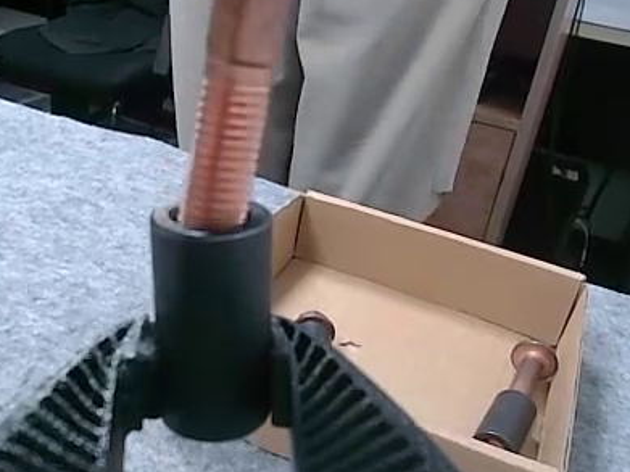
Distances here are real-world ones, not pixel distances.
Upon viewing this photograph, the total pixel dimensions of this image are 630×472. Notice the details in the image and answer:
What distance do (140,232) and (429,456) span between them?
348 mm

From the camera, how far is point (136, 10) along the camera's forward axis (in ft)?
6.162

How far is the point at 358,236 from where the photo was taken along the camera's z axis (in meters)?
0.402

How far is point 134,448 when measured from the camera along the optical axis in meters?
0.278

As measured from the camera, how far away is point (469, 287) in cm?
38.6

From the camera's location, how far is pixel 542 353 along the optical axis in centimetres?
34.1

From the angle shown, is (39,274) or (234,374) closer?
(234,374)

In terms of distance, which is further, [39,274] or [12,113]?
[12,113]

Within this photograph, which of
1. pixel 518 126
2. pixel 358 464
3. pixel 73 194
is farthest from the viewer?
pixel 518 126

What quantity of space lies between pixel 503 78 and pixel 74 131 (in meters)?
0.901

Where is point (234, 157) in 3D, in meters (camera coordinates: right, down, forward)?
(-0.012, -0.012, 0.109)

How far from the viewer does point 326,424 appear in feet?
0.337

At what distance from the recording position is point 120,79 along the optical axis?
1563 millimetres

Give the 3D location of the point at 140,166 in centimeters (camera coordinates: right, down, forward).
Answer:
(-12.1, -4.8, 50.1)

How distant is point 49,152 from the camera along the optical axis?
19.85 inches

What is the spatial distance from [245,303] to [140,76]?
1.562 m

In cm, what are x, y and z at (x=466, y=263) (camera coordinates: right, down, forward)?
(7.8, 1.4, 38.4)

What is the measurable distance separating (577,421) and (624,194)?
1.294 meters

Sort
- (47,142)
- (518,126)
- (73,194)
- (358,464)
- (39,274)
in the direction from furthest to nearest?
1. (518,126)
2. (47,142)
3. (73,194)
4. (39,274)
5. (358,464)

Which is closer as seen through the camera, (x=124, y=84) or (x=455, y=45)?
(x=455, y=45)

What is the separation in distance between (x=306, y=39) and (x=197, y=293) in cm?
72.9

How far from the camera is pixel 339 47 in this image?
0.795 meters

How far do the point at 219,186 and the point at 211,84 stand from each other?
0.050 ft
